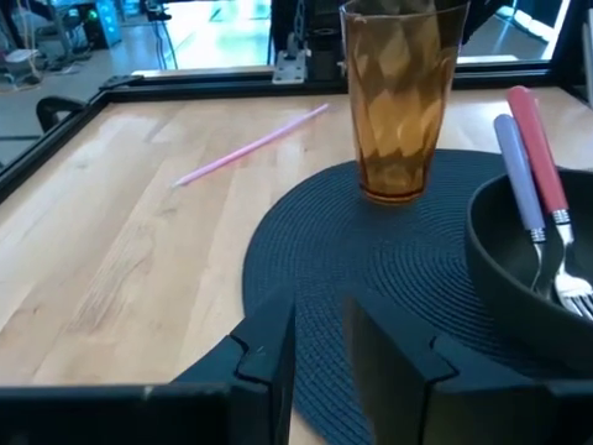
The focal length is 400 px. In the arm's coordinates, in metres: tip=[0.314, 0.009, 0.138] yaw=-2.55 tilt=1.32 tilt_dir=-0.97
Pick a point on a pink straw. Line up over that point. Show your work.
Pink straw: at (252, 147)
Going straight down, the gripper lands: below the picture
Gap right in the picture ≈ -0.049 m
Gap up in the picture ≈ 0.395 m
Picture right, in the arm's axes = (cos(yaw), sin(yaw)) = (cos(-2.55), sin(-2.55)) = (-0.830, -0.558)
Picture up, in the arm's axes = (-sin(yaw), cos(yaw)) = (0.558, -0.830)
Move = gap right × picture right + gap up × picture up = -0.049 × (-0.830, -0.558) + 0.395 × (0.558, -0.830) = (0.261, -0.301) m
New position = tip + move = (0.314, 0.009) + (0.261, -0.301) = (0.575, -0.292) m
Distance to move = √(0.261² + (-0.301)²) = 0.398 m
Lined up before moving (within 0.02 m)? 0.398 ≥ 0.02, so no
